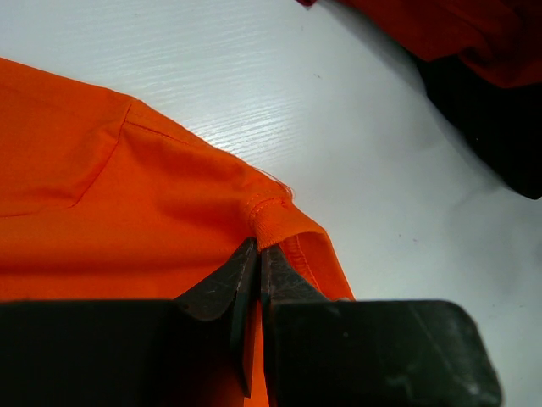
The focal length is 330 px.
camera depth of the t-shirt at [128, 195] (centimeters) ... 19
camera depth of point [113, 218] (centimeters) ... 18
camera depth of point [340, 152] (centimeters) ... 26
camera depth of point [48, 83] (centimeters) ... 19
camera depth of point [145, 207] (centimeters) ... 19
camera depth of point [405, 161] (centimeters) ... 28
